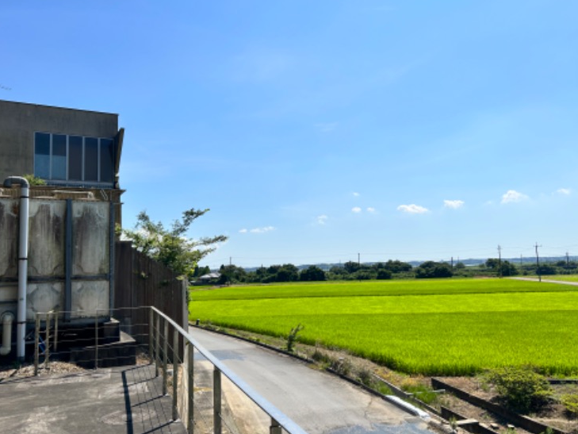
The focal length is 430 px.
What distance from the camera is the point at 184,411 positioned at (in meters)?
5.27

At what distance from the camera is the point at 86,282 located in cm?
924

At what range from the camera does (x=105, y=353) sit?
805cm

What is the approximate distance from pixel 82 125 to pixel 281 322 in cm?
1514

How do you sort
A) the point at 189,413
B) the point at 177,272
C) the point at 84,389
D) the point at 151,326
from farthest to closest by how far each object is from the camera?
the point at 177,272, the point at 151,326, the point at 84,389, the point at 189,413

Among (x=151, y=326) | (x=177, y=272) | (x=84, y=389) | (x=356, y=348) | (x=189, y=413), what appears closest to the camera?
(x=189, y=413)

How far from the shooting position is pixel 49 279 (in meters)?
8.84

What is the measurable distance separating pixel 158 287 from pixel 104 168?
9.63 metres

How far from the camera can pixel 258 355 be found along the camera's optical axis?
57.0 feet

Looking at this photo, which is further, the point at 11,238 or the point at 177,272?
the point at 177,272

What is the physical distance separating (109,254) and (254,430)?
15.7 ft

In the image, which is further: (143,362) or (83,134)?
(83,134)

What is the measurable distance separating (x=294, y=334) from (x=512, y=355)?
7995 millimetres

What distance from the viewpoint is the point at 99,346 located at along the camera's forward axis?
8.09 metres

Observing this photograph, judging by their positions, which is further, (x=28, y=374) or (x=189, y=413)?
(x=28, y=374)

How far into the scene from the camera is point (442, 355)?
594 inches

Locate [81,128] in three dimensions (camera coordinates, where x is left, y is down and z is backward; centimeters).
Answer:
(923, -391, -1922)

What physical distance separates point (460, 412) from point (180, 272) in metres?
8.51

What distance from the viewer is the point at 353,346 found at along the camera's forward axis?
17524mm

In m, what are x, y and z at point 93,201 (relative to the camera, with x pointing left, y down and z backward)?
(4.22, -0.34, -9.37)

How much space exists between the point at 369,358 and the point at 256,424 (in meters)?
8.28

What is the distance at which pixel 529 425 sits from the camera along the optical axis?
9.39m

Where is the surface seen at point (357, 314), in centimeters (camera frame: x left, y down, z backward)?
(-473, 668, -2974)
